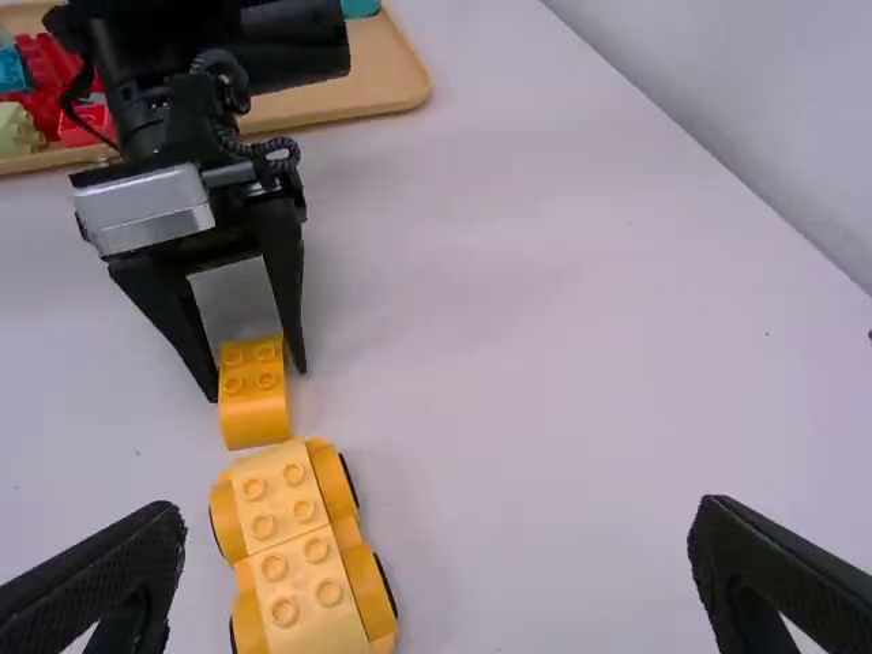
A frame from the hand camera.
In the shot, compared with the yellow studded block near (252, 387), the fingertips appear lower.
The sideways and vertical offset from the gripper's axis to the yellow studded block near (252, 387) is 9.1 cm to the left and 6.4 cm down.
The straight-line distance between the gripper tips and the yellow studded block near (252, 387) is 18.8 cm.
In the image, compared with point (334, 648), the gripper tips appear higher.
